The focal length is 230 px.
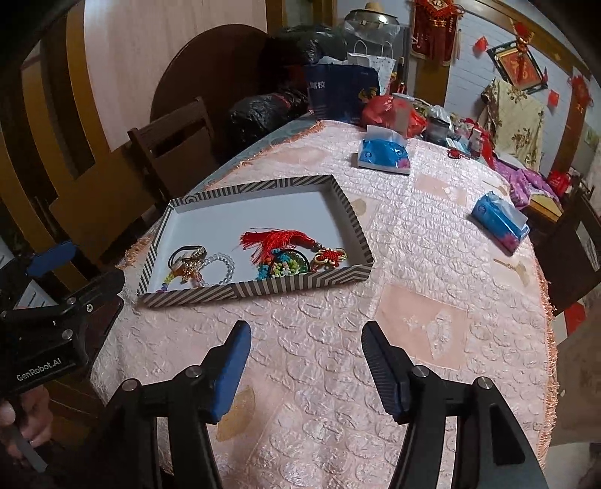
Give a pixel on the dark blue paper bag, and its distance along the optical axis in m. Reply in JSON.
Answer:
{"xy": [340, 92], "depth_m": 0.709}

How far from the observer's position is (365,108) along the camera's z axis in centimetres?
68.8

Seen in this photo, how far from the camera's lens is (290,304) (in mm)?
292

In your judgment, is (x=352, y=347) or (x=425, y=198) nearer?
(x=352, y=347)

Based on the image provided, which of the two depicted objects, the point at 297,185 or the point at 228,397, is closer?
the point at 228,397

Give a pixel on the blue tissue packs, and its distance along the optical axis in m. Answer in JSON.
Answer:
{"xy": [383, 152], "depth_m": 0.487}

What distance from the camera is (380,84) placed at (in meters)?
0.656

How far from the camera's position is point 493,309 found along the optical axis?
0.866ft

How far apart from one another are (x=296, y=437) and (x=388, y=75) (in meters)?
1.255

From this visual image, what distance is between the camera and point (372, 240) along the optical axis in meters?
0.359

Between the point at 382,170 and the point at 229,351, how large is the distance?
54.7 centimetres

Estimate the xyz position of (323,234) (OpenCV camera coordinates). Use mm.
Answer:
(33, -50, 365)

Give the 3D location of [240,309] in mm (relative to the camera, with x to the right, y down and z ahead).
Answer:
(-80, 55, 288)

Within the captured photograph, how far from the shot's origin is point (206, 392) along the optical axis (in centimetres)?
6.6

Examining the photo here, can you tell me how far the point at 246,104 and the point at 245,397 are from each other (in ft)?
3.262

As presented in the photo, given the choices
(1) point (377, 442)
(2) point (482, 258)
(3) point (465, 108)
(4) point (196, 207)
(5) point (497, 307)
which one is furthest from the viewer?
(3) point (465, 108)

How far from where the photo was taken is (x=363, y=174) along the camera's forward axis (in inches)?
19.62

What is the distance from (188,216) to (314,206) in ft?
0.818

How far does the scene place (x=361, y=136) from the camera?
658 mm
